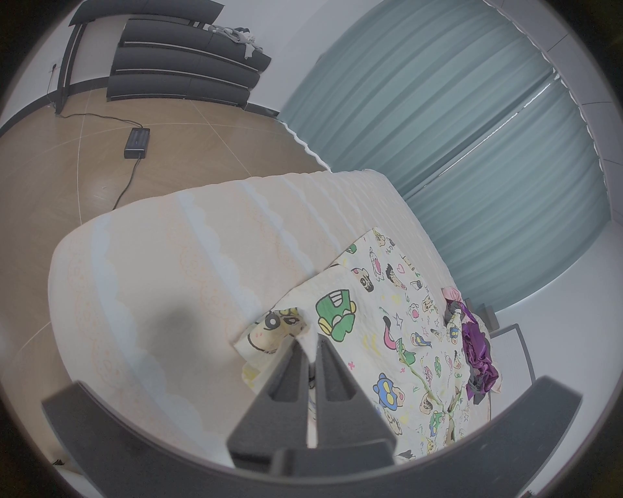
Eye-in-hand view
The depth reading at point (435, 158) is 113.2 cm.
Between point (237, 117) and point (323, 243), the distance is 157.8 cm.
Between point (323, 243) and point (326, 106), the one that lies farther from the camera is point (326, 106).
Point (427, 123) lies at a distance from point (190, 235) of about 178.1 cm.
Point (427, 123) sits 104.1 cm from the camera.
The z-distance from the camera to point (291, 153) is 140.3 cm.
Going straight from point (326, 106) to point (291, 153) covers 69.2 cm.
